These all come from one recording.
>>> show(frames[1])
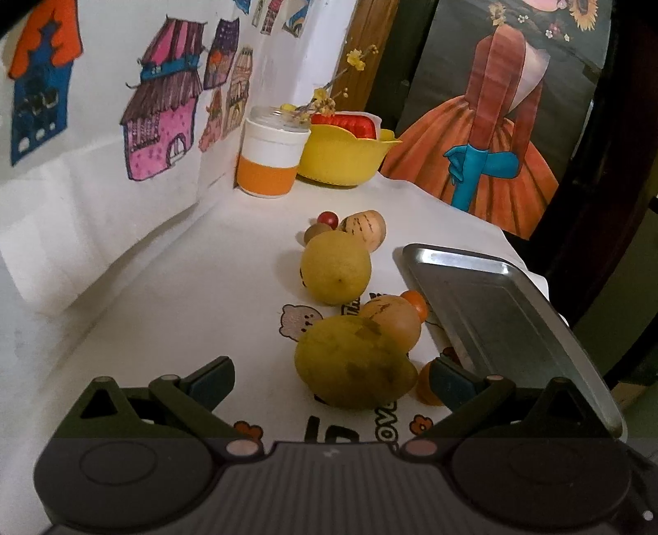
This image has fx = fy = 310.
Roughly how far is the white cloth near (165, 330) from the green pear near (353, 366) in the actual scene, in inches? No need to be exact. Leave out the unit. 5
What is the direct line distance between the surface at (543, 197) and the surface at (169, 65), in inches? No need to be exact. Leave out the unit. 42
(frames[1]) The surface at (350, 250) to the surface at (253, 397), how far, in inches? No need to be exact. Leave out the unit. 5
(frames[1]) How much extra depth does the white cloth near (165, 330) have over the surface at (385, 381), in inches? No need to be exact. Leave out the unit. 1
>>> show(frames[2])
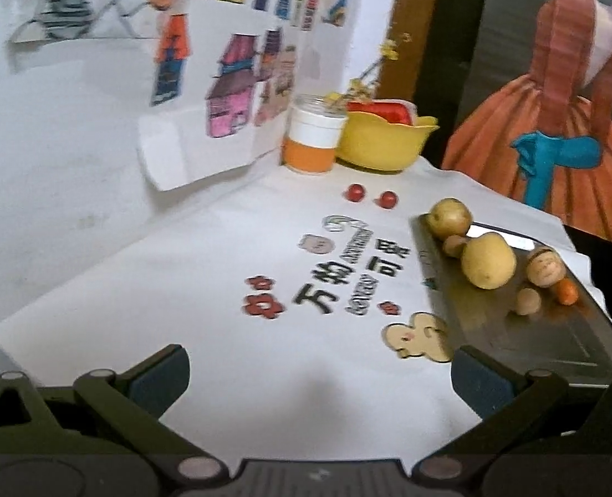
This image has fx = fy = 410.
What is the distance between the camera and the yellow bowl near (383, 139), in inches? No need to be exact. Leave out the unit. 24
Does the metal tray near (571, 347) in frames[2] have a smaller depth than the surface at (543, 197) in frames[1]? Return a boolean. true
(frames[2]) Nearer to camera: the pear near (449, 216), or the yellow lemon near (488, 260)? yellow lemon
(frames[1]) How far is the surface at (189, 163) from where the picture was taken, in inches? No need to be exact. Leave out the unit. 8
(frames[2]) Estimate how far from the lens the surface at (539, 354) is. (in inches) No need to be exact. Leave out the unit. 12
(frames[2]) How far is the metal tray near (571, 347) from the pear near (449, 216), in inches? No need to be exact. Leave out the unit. 8
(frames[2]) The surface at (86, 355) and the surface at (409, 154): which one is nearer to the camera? surface at (86, 355)
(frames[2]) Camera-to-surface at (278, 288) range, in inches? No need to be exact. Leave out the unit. 13
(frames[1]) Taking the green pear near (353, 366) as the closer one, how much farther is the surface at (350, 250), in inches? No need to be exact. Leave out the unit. 3
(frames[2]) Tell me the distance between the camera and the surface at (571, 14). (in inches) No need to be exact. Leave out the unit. 29
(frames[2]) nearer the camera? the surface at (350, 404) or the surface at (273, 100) surface at (350, 404)
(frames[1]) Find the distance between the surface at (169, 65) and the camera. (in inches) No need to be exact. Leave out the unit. 5
